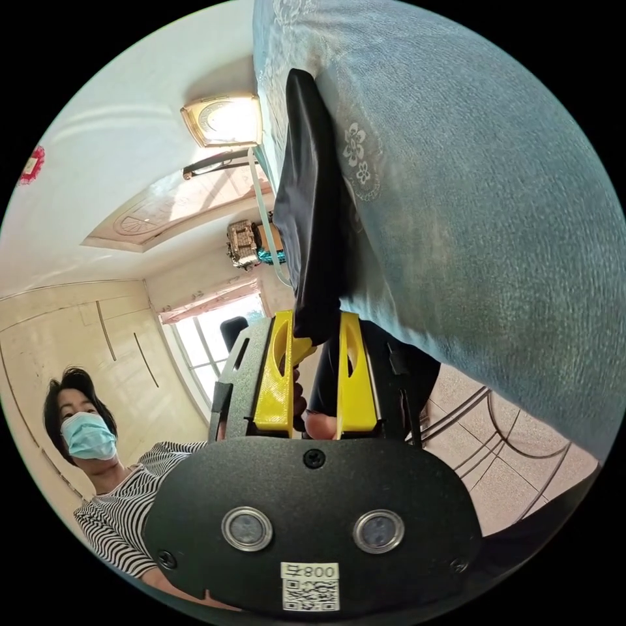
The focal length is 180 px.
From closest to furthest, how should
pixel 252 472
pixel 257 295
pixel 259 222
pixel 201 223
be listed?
1. pixel 252 472
2. pixel 201 223
3. pixel 259 222
4. pixel 257 295

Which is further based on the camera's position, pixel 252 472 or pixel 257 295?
pixel 257 295

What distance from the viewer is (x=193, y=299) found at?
127.70 inches

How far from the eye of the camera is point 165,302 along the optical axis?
121.04 inches

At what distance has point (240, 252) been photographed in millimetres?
2447

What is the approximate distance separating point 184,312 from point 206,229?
2.079 meters

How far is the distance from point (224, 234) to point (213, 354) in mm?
2777

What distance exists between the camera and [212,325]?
375.6 cm

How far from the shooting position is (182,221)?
72.25 inches

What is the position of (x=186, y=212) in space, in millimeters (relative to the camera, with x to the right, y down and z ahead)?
(-1567, -1291, 1670)

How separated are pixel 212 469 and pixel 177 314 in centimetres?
441.8

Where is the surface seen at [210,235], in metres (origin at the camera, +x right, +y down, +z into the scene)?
(-1.651, -1.325, 2.429)

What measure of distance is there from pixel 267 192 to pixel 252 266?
1402 millimetres

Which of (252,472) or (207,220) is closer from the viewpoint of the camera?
(252,472)

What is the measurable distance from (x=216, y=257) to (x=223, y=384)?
3.788 meters

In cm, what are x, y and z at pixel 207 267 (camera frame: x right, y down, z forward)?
(-211.5, -102.4, 313.4)

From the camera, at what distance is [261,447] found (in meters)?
0.046

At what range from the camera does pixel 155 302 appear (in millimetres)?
2999

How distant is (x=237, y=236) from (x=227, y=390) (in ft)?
9.308

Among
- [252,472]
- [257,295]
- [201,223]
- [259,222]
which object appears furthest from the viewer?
[257,295]

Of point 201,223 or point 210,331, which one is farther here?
point 210,331

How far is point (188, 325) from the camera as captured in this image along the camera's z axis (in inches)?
143.30

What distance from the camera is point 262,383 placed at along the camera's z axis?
0.074 meters
